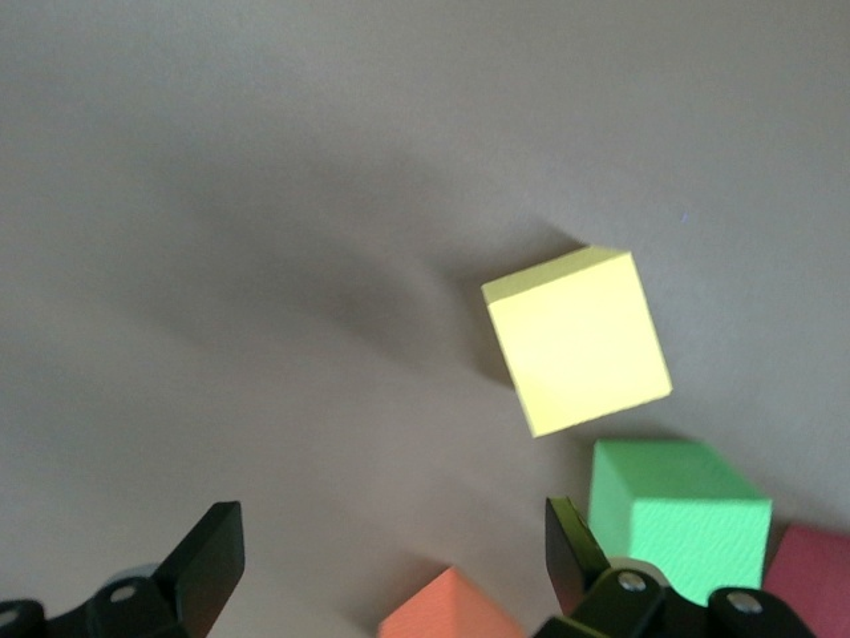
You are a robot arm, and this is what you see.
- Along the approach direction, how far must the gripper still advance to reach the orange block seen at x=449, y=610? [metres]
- 0.093 m ahead.
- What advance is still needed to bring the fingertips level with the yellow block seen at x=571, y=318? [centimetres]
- 5.3 cm more.
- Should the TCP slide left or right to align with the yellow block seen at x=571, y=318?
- Going by the photo, right.
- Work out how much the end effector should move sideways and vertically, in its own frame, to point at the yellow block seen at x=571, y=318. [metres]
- It's 0.070 m to the right and 0.055 m up in the gripper's frame.
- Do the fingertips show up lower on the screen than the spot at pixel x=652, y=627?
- No.
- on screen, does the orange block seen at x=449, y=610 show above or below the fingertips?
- In the 2D image, the orange block seen at x=449, y=610 is below the fingertips.
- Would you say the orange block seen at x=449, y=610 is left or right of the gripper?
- Right, I think.
